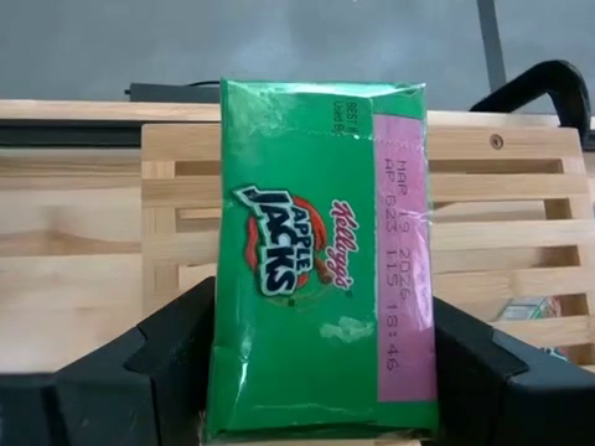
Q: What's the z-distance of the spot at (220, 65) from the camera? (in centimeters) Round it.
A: 131 centimeters
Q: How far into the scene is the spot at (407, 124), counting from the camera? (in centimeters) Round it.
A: 9 centimeters
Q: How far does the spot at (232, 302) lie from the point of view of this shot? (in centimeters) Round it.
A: 7 centimeters
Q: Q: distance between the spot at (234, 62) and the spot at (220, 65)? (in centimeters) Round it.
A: 5 centimeters
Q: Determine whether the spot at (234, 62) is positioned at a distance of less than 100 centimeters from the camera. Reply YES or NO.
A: NO
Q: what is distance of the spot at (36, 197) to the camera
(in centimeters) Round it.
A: 34 centimeters
